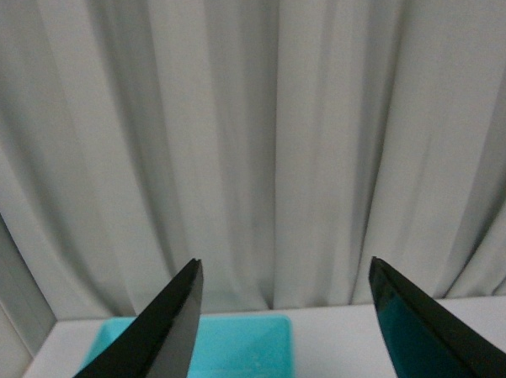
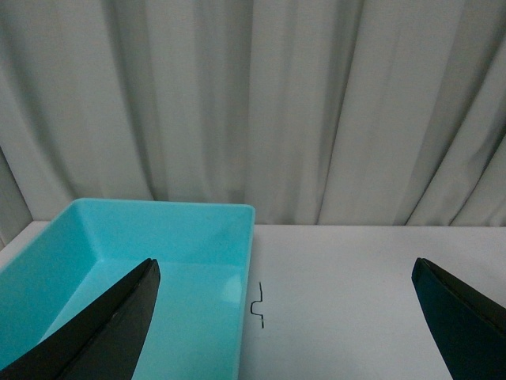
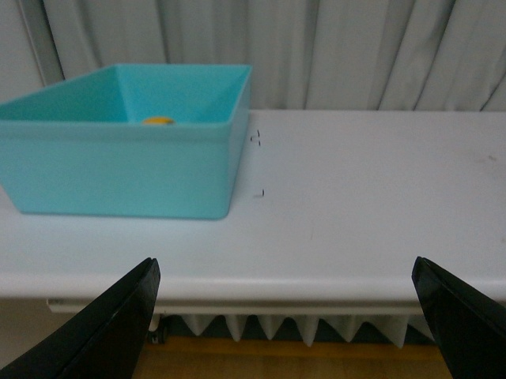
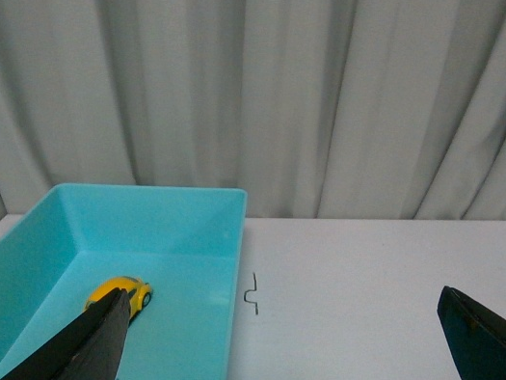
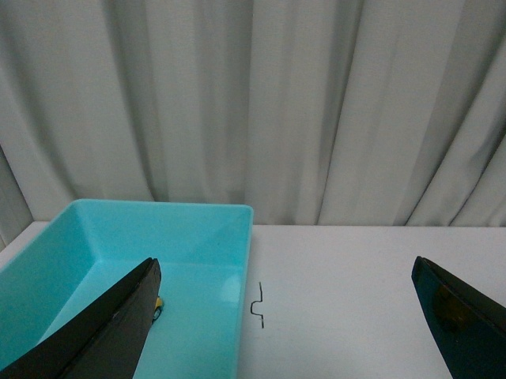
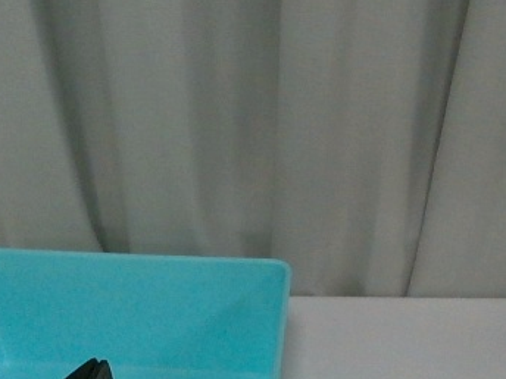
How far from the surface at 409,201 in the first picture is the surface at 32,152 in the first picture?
0.467 m
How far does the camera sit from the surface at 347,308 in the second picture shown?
0.404 m
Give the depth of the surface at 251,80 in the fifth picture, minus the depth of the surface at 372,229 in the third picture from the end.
-0.195 m
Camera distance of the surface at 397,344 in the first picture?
0.085 m
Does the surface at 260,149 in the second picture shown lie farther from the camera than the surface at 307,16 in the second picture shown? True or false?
true
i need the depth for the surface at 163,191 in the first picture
0.432 m
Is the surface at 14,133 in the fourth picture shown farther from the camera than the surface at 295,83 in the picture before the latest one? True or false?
true
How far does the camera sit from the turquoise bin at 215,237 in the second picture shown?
0.435 m
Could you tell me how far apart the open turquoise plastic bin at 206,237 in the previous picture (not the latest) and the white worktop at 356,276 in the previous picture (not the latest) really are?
0.222 m
